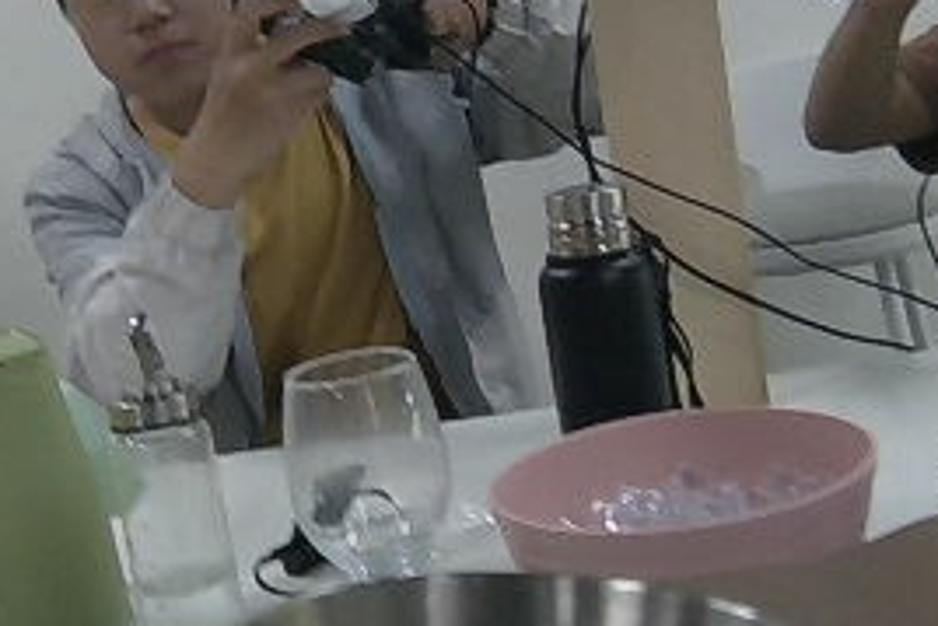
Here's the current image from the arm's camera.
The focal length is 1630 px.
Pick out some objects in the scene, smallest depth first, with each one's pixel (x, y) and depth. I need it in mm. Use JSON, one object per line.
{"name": "clear wine glass", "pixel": [365, 452], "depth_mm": 738}
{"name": "pink bowl", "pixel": [750, 487], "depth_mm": 886}
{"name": "black thermos bottle", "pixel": [600, 292], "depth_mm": 960}

